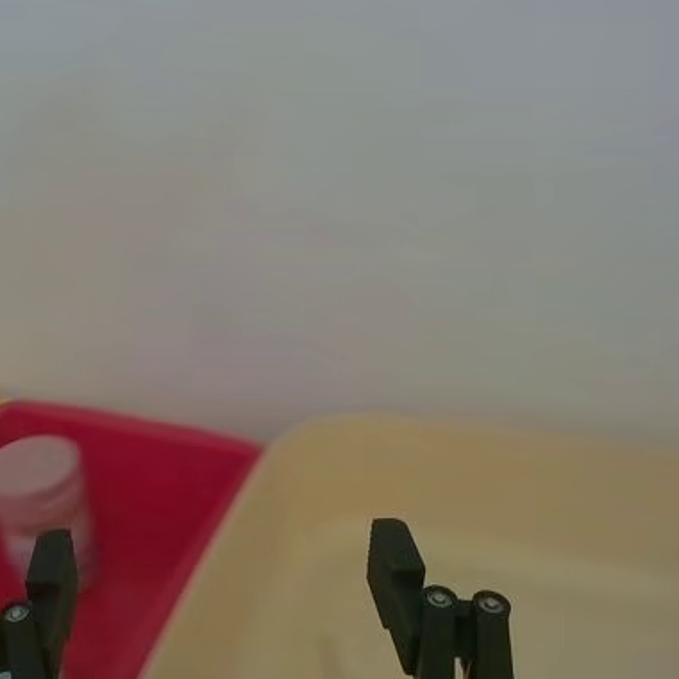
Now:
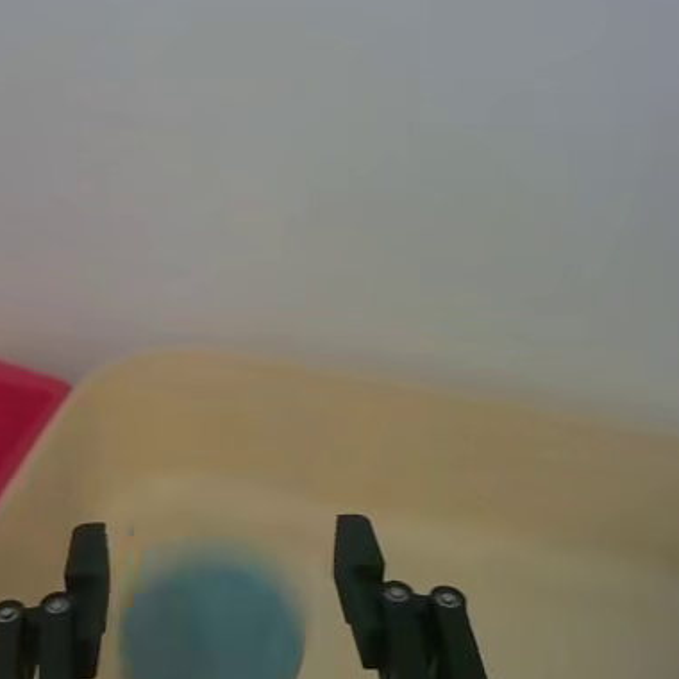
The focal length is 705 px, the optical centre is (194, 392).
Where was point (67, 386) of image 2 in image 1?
[259, 448]
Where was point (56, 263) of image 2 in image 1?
[246, 347]
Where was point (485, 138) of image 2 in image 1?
[620, 216]
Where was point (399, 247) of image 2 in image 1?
[549, 315]
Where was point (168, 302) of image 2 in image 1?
[343, 374]
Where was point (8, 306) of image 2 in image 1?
[207, 384]
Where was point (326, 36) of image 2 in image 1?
[464, 149]
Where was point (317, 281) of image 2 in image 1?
[475, 349]
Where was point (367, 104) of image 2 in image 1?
[506, 198]
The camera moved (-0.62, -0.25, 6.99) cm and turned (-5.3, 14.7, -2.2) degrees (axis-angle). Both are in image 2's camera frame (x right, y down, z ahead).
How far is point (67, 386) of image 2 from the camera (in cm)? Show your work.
In image 1: (259, 448)
Lens distortion: small
Without the rotation = (259, 448) rotated by (5.3, -14.7, 2.2) degrees = (76, 382)
Shift in x = 76 - 67 = 9 px, too small to triangulate
Depth ~ 30.3 cm
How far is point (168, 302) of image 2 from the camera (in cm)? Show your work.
In image 1: (343, 374)
Lens distortion: small
Without the rotation = (343, 374) rotated by (5.3, -14.7, 2.2) degrees = (162, 311)
Shift in y = 311 - 302 = 9 px, too small to triangulate
Depth ~ 39.0 cm
